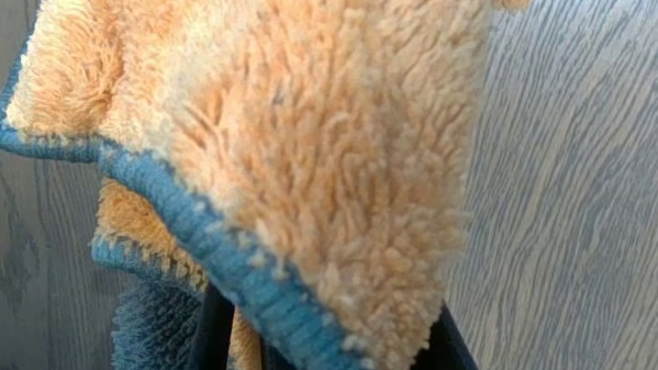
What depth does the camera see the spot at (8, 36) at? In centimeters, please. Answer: 40.7
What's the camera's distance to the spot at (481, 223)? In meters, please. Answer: 0.459
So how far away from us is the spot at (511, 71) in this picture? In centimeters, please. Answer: 42.6
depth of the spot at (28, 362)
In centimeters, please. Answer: 48.6
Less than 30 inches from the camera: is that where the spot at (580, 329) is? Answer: Yes
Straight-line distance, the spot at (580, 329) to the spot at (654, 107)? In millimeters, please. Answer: 154
